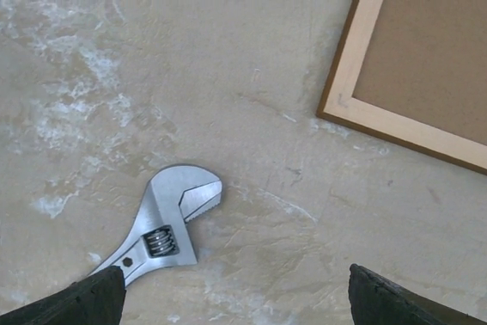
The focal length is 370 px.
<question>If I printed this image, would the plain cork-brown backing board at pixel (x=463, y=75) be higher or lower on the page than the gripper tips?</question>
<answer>higher</answer>
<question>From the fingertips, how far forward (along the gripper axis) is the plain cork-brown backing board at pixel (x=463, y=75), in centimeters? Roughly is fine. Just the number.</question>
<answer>16</answer>
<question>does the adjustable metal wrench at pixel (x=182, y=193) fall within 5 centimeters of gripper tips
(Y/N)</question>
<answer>N</answer>
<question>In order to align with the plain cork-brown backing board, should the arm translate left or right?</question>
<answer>right</answer>
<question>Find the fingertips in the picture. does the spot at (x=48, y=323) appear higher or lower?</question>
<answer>lower</answer>
